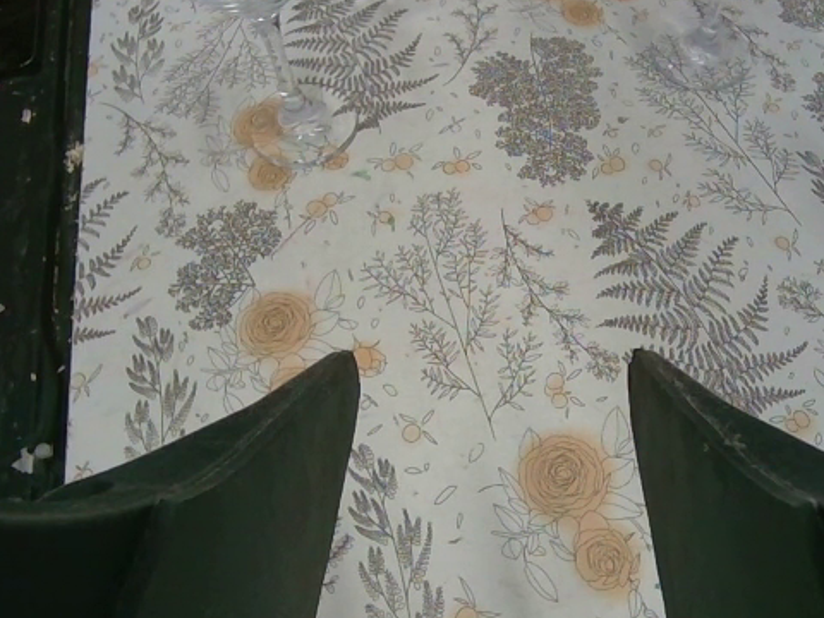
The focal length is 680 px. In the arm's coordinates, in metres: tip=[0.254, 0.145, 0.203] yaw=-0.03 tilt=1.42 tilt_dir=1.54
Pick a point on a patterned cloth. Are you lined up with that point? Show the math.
Patterned cloth: pixel (538, 212)
Spot straight below the gripper: (490, 536)
Gap right in the image ~ 0.027 m
Gap up in the image ~ 0.183 m
Image right, in the arm's axes = (cos(yaw), sin(yaw)) = (cos(-0.03), sin(-0.03)) = (1.000, -0.030)
Image up, in the arm's axes = (-sin(yaw), cos(yaw)) = (0.030, 1.000)
Move = gap right * image right + gap up * image up = 0.027 * (1.000, -0.030) + 0.183 * (0.030, 1.000) = (0.032, 0.182) m
Target = tip + move = (0.254, 0.145) + (0.032, 0.182) = (0.286, 0.327) m
Length of the move = sqrt(0.032**2 + 0.182**2) = 0.185 m
Lined up (within 0.02 m)? 0.185 >= 0.02, so no
